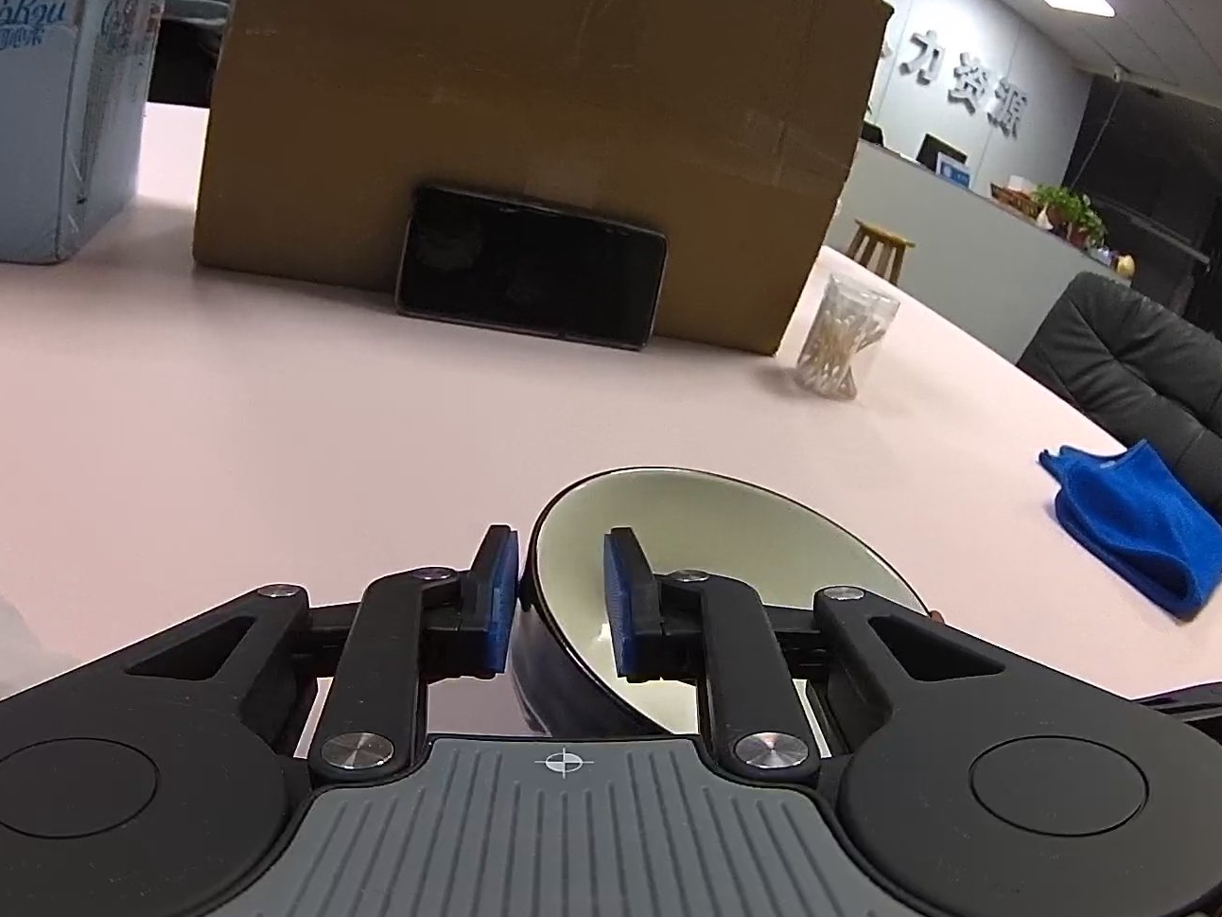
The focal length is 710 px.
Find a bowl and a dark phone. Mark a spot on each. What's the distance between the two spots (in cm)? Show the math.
Bowl: pixel (718, 543), depth: about 20.5 cm
Dark phone: pixel (533, 264), depth: about 43.2 cm
Offset across the image: about 13.5 cm
Depth offset = 43.2 - 20.5 = 22.7 cm
Distance = sqrt(offset across the image^2 + depth offset^2) = sqrt(13.5^2 + 22.7^2) = 26.4 cm
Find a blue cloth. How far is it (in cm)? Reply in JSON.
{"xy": [1143, 524], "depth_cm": 38.8}
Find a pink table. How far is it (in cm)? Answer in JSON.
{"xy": [283, 439], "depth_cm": 26.8}
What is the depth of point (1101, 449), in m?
0.612
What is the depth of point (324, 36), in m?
0.352
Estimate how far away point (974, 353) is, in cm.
82.4
